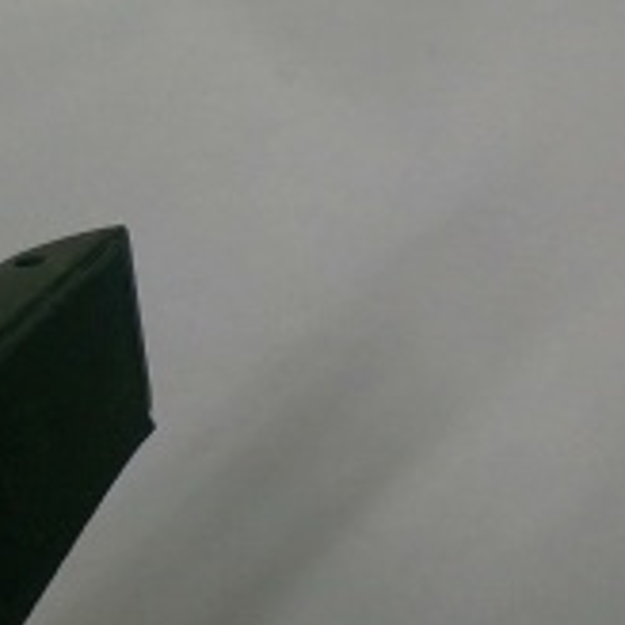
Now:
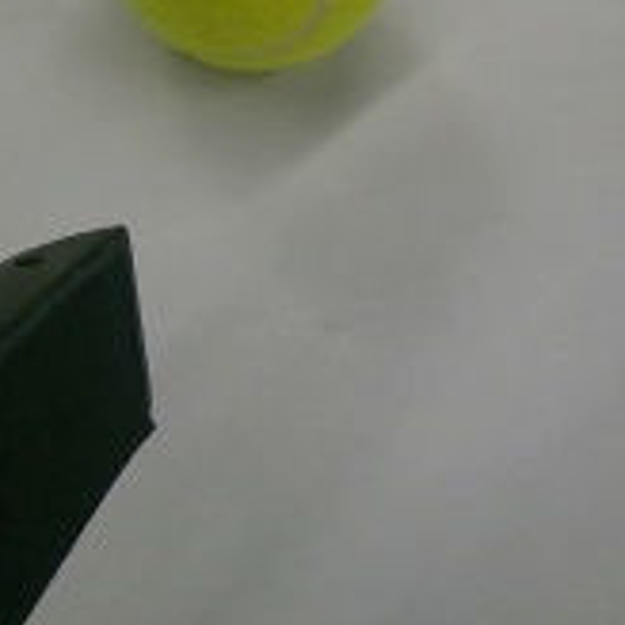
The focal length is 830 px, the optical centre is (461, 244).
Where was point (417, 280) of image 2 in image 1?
[375, 37]
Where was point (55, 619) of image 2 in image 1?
out of view
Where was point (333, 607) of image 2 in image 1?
[271, 309]
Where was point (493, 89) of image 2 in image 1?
out of view
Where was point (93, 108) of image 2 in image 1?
out of view
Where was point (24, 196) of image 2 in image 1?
out of view
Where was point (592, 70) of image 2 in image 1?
out of view
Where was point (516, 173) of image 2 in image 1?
out of view
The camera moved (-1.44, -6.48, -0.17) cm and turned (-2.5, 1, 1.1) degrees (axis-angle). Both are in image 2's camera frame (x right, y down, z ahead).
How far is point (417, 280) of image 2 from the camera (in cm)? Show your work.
In image 1: (375, 37)
Lens distortion: small
Corrected for the turn = (375, 37) rotated by (2.5, -1, -1.1) degrees = (355, -1)
Disparity in y = -1 − 280 = -281 px
Pixels from centre = -1 − 244 = -245 px
Depth = (focal length × move down − pixels from centre × move ahead) / disparity = (830 × (-6.48) − (-245) × (-0.17)) / (-281) = (-5378.4 − 41.65) / (-281) = -5420.05 / (-281) = 19.3 cm
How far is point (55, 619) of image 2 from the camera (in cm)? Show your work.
In image 1: out of view, so can't triangulate
Depth by eye ≈ 14.9 cm
